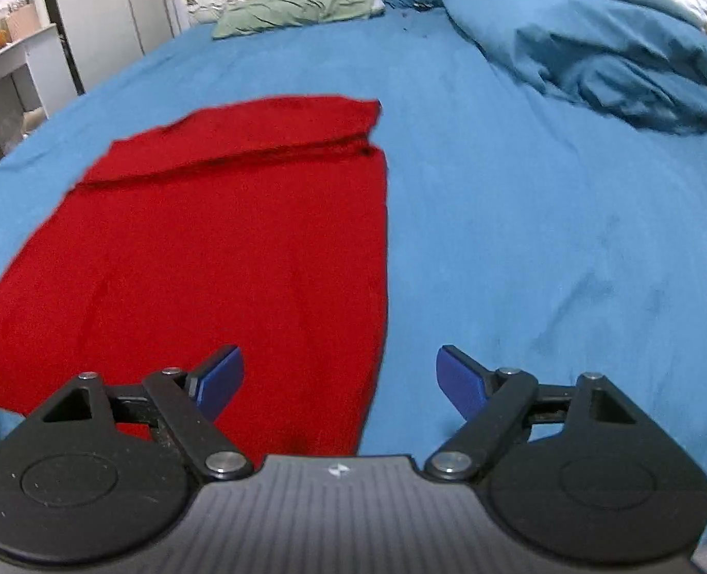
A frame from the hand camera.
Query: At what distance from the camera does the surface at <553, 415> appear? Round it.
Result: 0.08 meters
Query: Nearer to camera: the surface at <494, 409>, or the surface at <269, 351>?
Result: the surface at <494, 409>
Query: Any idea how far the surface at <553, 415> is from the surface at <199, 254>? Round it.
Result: 0.31 meters
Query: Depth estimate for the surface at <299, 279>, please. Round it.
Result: 0.29 meters
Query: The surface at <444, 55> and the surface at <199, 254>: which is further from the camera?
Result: the surface at <444, 55>
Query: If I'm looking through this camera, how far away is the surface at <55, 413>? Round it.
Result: 0.06 meters
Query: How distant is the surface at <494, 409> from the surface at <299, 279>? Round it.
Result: 0.23 meters
